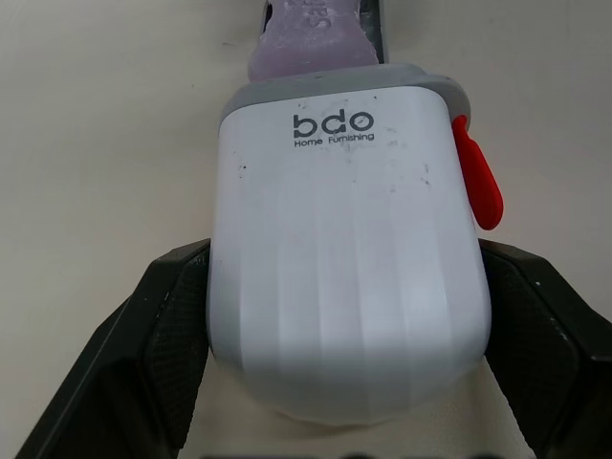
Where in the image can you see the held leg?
This photo doesn't show any held leg.
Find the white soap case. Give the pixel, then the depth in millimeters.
<349, 277>, 71 mm
